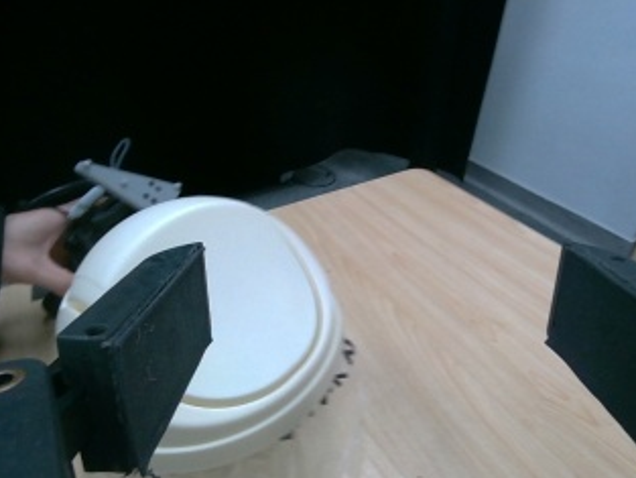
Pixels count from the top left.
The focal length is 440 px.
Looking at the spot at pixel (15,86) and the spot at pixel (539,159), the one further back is the spot at pixel (539,159).
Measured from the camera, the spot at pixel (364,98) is 159.2 cm away.
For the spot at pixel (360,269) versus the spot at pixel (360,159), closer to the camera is the spot at pixel (360,269).
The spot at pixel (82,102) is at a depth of 113.5 cm.
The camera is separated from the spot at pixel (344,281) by 46.9 cm.
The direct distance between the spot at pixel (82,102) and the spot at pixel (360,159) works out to 106.7 cm.
